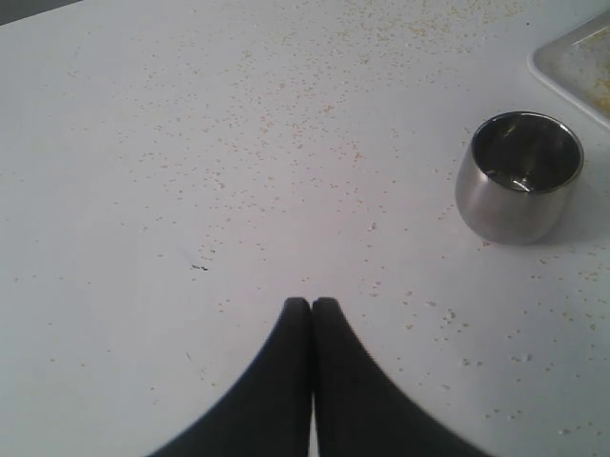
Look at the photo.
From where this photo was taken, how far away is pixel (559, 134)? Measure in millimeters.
307 mm.
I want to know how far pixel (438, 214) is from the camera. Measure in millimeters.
368 mm.
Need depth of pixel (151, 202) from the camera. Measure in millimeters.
415 mm.
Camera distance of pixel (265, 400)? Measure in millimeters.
73 mm.
